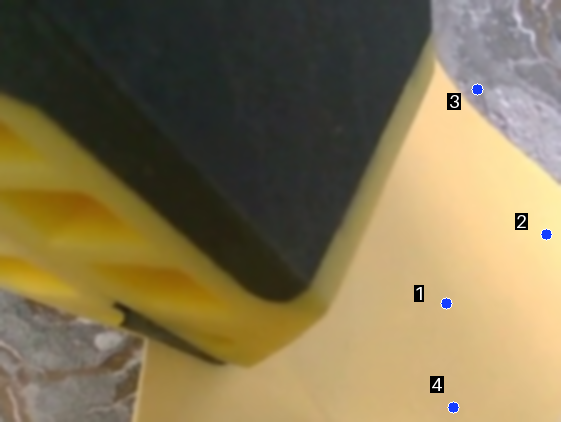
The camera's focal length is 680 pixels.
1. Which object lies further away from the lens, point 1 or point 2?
Point 2
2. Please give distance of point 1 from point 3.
7.0 centimeters
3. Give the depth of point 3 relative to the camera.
17.8 centimeters
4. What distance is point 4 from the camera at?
12.2 centimeters
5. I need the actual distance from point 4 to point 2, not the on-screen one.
5.6 centimeters
